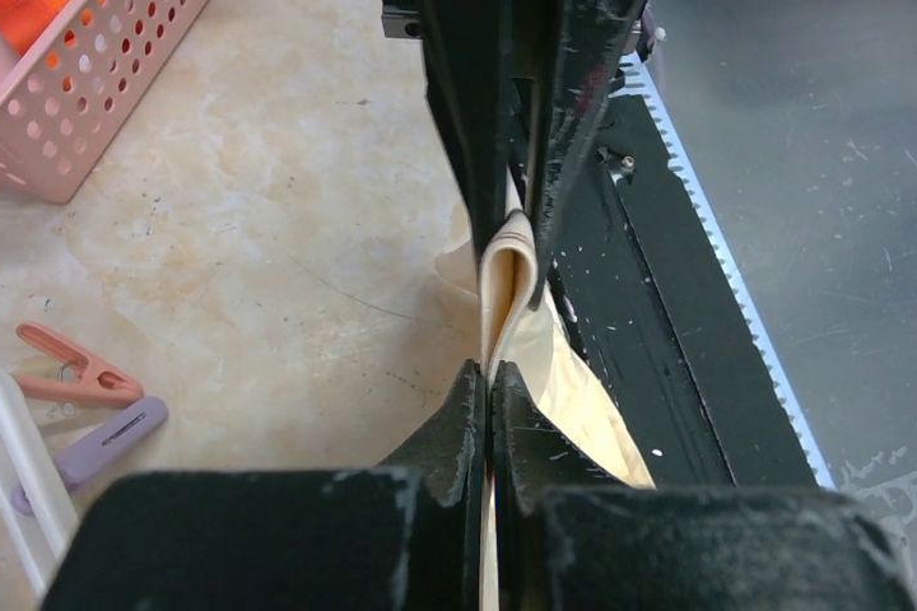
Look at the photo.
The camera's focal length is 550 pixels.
**Question:** Which side edge of the frame is the pink basket seen at (38, 108) farthest from: left or right?
**Answer:** right

**Question:** If the gripper was sweeping rightward in the camera view to line up with the purple clip seen at (116, 435) and stopped now, which describes its error, overshot or stopped short?
**Answer:** overshot

